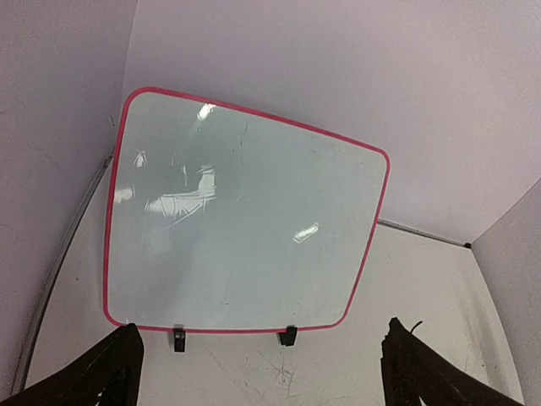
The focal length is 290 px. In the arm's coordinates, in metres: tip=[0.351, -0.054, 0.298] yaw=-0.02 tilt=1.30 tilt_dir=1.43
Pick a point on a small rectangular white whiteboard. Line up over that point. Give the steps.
Small rectangular white whiteboard: at (243, 211)
Spot straight below the gripper: (169, 405)
Error right in the image ≈ 0.026 m
Error up in the image ≈ 0.189 m
Image right, in the arm's axes = (cos(yaw), sin(yaw)) = (cos(-0.02), sin(-0.02)) = (1.000, -0.020)
Image up, in the arm's axes = (-sin(yaw), cos(yaw)) = (0.020, 1.000)
Move = error right × image right + error up × image up = 0.026 × (1.000, -0.020) + 0.189 × (0.020, 1.000) = (0.030, 0.188) m
Goal = tip + move = (0.351, -0.054) + (0.030, 0.188) = (0.381, 0.134) m
Length of the move = √(0.030² + 0.188²) = 0.190 m
Lined up before the move (within 0.02 m)? 0.190 ≥ 0.02, so no
